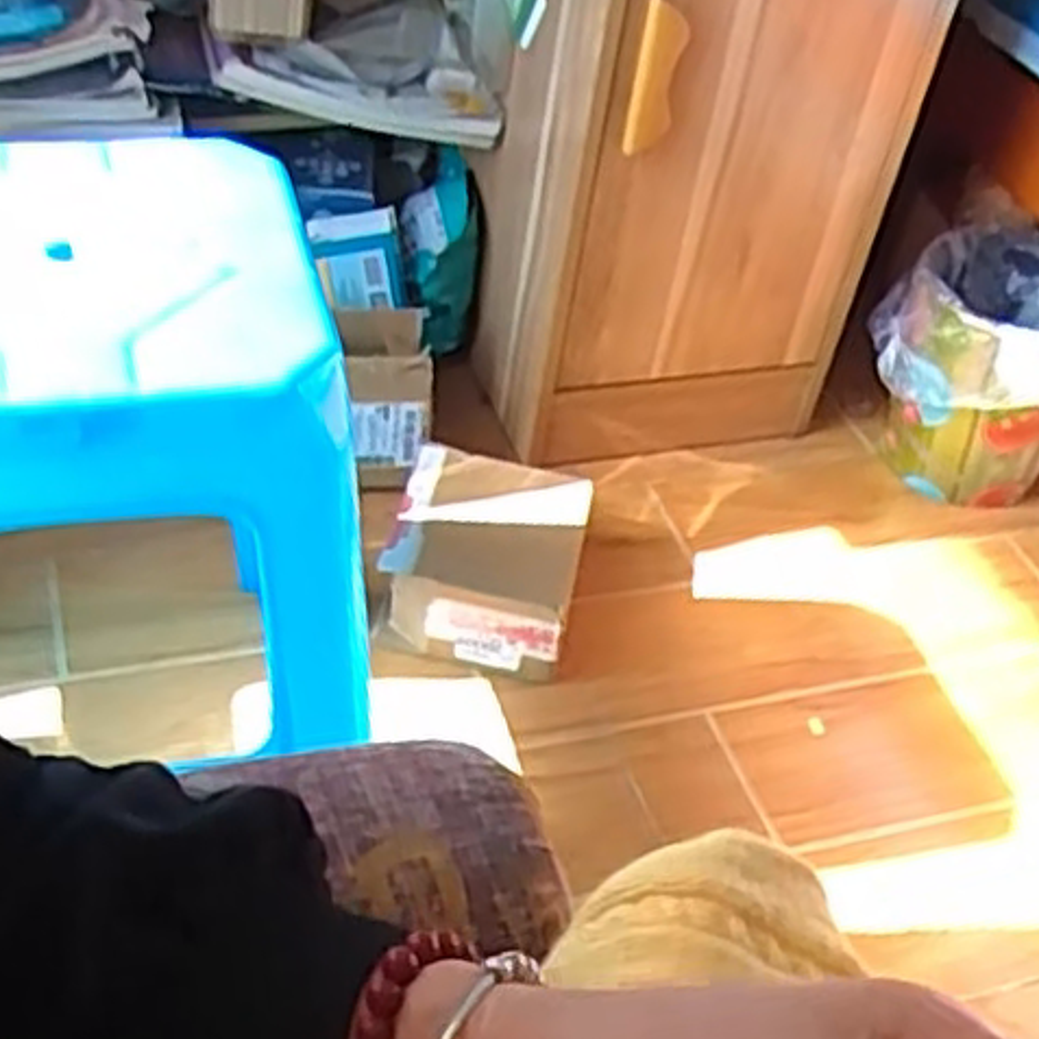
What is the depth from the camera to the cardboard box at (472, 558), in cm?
121.8
